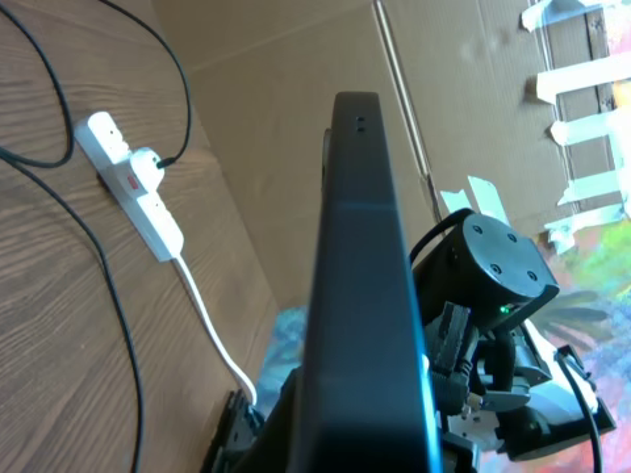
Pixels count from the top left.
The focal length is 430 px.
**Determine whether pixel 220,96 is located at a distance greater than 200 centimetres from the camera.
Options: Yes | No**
No

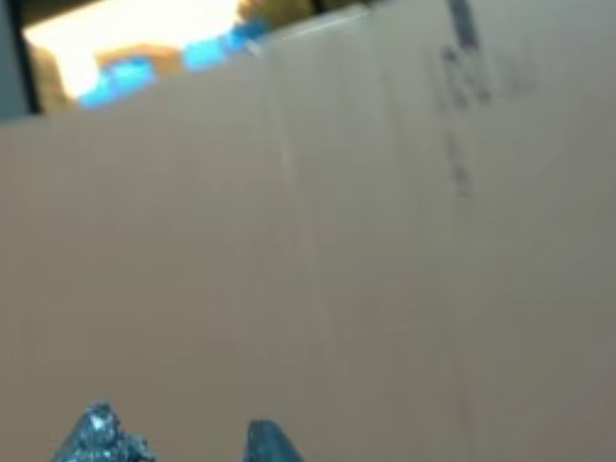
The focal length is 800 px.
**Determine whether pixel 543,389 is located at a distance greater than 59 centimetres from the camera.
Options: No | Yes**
Yes

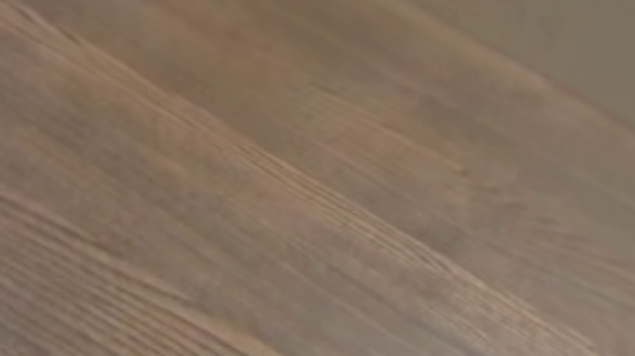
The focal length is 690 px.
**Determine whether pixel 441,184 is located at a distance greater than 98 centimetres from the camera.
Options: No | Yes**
No

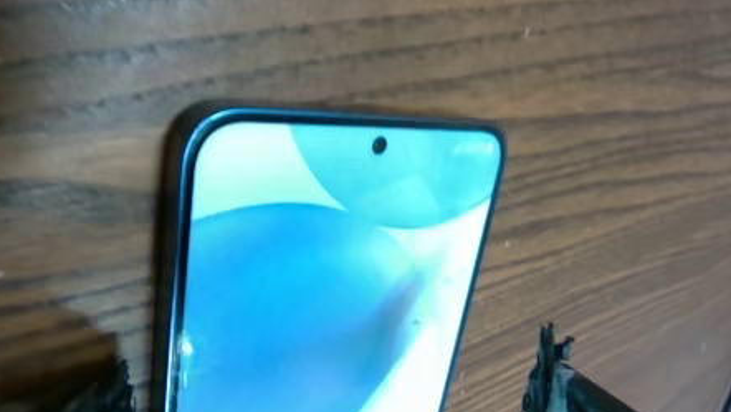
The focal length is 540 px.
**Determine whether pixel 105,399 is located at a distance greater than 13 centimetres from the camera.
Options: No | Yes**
No

